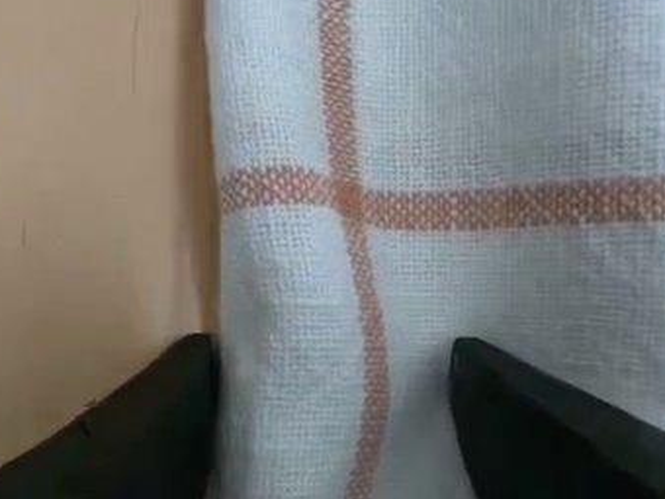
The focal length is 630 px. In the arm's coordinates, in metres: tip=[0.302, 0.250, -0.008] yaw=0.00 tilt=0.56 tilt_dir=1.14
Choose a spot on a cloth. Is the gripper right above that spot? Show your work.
Cloth: at (333, 357)
Going straight down, the gripper lands at: (341, 367)
Error right in the picture ≈ -0.005 m
Error up in the picture ≈ 0.002 m
Picture right, in the arm's axes = (cos(yaw), sin(yaw)) = (cos(0.00), sin(0.00)) = (1.000, 0.000)
Picture up, in the arm's axes = (-sin(yaw), cos(yaw)) = (0.000, 1.000)
Move = error right × picture right + error up × picture up = -0.005 × (1.000, 0.000) + 0.002 × (0.000, 1.000) = (-0.005, 0.002) m
Target = tip + move = (0.302, 0.250) + (-0.005, 0.002) = (0.297, 0.252) m
Length of the move = √((-0.005)² + 0.002²) = 0.005 m
Lined up (within 0.02 m)? 0.005 < 0.02, so yes
